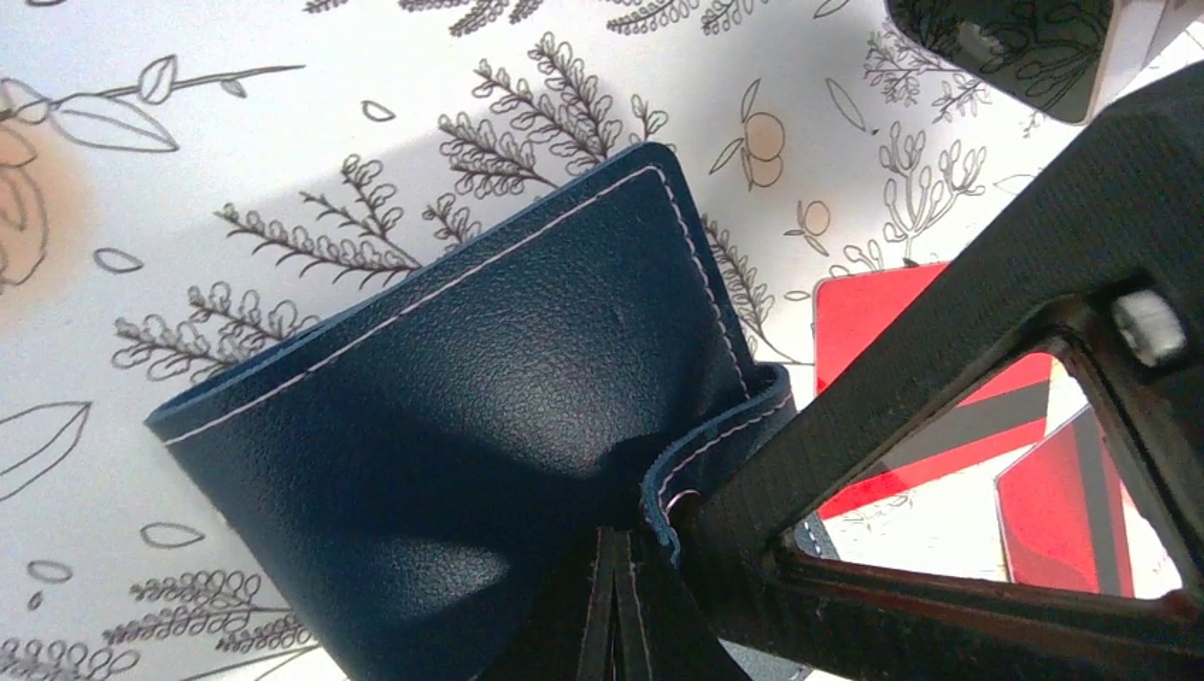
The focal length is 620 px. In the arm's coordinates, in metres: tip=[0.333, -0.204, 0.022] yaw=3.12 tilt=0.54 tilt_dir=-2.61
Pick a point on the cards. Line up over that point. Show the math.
Cards: at (866, 305)
Going straight down, the gripper lands at: (575, 520)
Offset right in the picture ≈ 0.068 m
Offset up in the picture ≈ 0.033 m
Picture right, in the arm's axes = (cos(yaw), sin(yaw)) = (cos(3.12), sin(3.12)) = (-1.000, 0.022)
Picture up, in the arm's axes = (-sin(yaw), cos(yaw)) = (-0.022, -1.000)
Move = offset right · picture right + offset up · picture up = 0.068 · (-1.000, 0.022) + 0.033 · (-0.022, -1.000) = (-0.069, -0.032) m
New position = tip + move = (0.333, -0.204) + (-0.069, -0.032) = (0.264, -0.236) m
Length of the move = √((-0.069)² + (-0.032)²) = 0.076 m
Already lined up (within 0.02 m)? 0.076 ≥ 0.02, so no
